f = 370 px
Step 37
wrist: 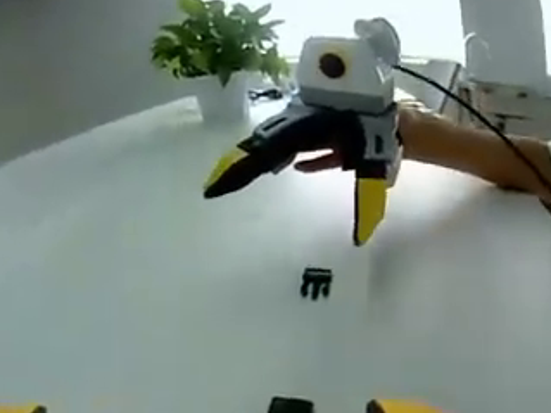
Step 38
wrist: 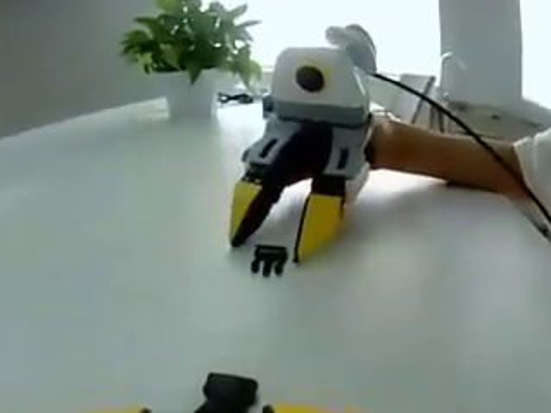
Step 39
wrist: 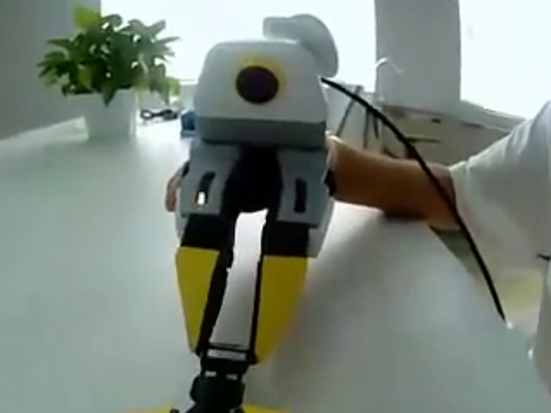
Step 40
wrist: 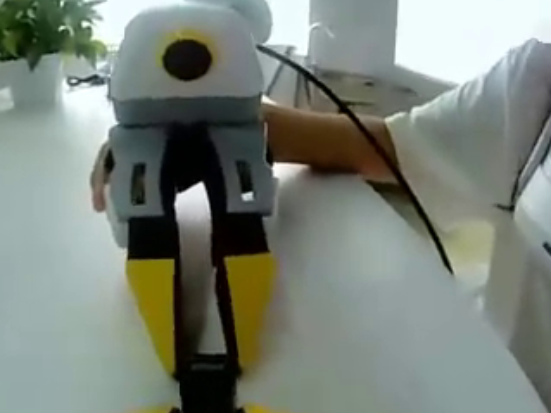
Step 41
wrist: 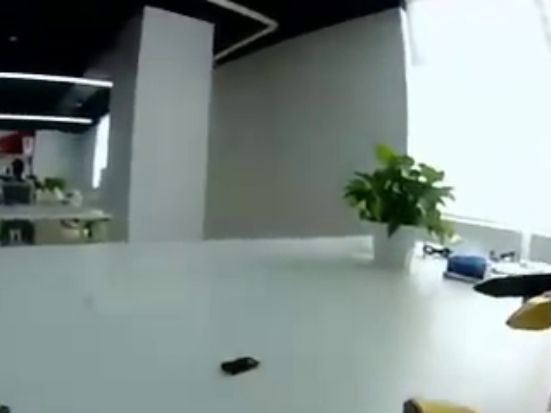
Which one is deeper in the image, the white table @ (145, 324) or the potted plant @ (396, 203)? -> potted plant
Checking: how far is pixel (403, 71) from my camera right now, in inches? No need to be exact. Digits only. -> 100
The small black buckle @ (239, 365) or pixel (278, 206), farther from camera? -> pixel (278, 206)
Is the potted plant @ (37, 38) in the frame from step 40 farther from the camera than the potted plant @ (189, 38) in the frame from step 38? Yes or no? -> no
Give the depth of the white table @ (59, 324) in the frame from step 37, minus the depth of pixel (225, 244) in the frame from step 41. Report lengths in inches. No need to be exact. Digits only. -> -41
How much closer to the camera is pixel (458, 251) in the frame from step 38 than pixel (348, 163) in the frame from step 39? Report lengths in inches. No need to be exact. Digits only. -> 3
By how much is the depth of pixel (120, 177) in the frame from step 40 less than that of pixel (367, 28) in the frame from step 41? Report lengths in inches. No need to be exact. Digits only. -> 102
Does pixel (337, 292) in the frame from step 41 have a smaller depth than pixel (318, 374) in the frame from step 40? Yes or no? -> no
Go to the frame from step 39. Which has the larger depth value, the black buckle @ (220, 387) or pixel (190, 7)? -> pixel (190, 7)
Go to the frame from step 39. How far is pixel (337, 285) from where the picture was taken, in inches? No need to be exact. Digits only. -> 10
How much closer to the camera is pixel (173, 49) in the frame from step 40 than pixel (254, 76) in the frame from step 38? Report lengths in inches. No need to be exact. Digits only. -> 33
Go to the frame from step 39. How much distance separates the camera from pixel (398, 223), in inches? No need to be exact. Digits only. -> 15
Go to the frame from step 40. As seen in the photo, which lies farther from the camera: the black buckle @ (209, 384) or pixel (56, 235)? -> pixel (56, 235)
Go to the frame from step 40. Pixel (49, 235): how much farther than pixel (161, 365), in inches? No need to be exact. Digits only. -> 3
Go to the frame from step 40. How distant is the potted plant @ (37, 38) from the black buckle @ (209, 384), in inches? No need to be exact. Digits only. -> 33
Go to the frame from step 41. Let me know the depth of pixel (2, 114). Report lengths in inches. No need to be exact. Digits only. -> 163
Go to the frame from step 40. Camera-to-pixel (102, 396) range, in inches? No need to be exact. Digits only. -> 5
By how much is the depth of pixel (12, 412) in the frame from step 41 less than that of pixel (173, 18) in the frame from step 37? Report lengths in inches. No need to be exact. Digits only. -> 78
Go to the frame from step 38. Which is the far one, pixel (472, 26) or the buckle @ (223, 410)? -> pixel (472, 26)
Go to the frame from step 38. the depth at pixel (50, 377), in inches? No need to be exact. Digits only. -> 5
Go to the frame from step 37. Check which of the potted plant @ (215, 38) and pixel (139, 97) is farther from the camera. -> pixel (139, 97)
